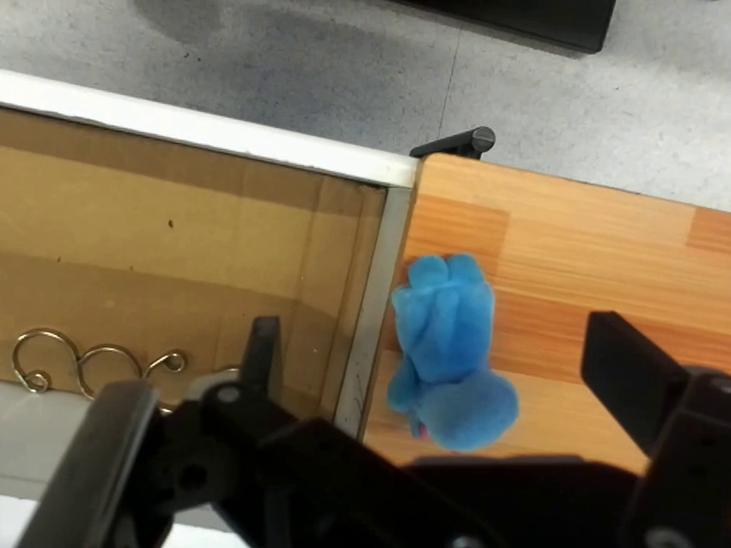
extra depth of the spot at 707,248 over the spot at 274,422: 134mm
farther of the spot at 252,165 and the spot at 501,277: the spot at 252,165
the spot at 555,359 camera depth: 236mm
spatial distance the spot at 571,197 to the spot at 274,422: 170mm
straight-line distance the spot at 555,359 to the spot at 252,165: 186mm
